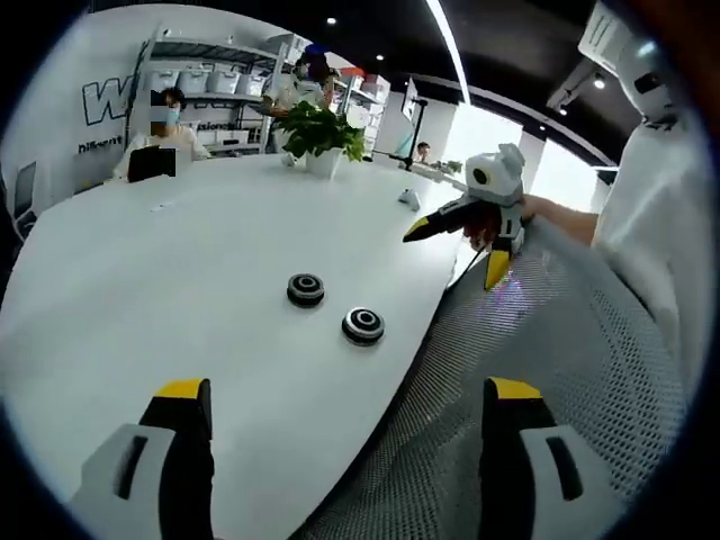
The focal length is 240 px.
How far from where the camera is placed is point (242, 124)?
2277 mm

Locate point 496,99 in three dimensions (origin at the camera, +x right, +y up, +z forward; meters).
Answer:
(2.978, 3.658, 3.325)

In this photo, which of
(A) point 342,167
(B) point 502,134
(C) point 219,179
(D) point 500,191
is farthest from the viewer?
(B) point 502,134

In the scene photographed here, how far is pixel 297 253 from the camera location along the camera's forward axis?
35.2 cm

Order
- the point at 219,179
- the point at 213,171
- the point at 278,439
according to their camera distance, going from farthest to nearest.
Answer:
1. the point at 213,171
2. the point at 219,179
3. the point at 278,439

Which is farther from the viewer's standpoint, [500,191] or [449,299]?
[449,299]

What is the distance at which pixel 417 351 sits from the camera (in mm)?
245

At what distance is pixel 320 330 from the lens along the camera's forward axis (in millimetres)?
238

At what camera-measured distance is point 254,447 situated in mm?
124

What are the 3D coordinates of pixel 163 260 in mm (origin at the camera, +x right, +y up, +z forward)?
(-274, 18, 259)

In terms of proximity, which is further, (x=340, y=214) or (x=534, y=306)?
(x=340, y=214)

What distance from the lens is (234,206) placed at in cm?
46.3

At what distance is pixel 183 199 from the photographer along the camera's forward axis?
1.480 feet

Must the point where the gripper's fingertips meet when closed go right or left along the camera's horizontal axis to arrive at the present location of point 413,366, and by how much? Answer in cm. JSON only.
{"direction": "right", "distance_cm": 6.2}

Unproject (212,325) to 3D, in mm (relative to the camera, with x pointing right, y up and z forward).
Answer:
(-143, -52, 204)

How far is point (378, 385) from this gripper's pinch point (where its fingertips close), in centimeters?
9.3

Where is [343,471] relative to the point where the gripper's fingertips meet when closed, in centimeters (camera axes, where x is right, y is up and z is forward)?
(-1.2, -8.3, 1.0)

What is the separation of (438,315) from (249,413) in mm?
276

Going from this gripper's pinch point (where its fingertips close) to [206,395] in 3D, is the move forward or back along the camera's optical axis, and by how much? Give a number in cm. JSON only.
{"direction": "back", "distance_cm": 2.9}

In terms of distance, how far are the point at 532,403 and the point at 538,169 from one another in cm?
628.7

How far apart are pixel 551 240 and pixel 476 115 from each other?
599.1 cm

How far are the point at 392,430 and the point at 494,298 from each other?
19.0 centimetres

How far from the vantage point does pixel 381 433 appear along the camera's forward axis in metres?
0.165

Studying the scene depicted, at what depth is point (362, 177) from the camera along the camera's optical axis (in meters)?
1.046

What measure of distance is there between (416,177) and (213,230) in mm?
1589

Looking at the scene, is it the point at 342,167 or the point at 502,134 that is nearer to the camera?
the point at 342,167

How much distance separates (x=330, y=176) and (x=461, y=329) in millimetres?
830
